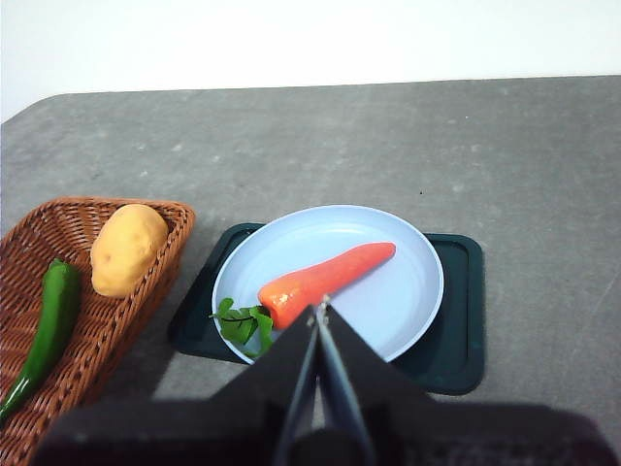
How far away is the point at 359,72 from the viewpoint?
2.336ft

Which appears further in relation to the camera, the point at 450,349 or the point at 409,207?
the point at 409,207

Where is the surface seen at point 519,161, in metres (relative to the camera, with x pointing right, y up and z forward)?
(0.231, 0.080, 0.504)

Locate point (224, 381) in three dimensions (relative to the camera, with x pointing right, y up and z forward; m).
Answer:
(-0.075, -0.120, 0.353)

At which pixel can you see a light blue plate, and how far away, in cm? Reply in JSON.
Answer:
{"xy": [398, 302], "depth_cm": 37.4}

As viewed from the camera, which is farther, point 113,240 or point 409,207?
point 409,207

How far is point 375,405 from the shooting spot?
6.8 cm

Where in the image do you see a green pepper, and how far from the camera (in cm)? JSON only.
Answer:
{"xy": [49, 320], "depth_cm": 38.5}

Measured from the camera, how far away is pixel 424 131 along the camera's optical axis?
1.918ft

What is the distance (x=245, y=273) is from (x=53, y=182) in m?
0.402

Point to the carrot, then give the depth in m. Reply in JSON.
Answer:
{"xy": [324, 271], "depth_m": 0.372}

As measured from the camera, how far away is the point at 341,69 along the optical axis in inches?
28.19

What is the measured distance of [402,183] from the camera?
510 mm

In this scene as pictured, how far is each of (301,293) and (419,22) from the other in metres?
0.483

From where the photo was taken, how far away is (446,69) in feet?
2.214

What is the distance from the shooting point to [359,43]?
0.682 meters

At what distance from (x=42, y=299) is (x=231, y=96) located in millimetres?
479

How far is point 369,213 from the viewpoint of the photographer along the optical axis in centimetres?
43.3

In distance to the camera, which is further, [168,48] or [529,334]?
[168,48]

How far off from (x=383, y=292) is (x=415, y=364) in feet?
0.235

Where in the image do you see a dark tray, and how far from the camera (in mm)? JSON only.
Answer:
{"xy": [457, 330], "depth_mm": 348}
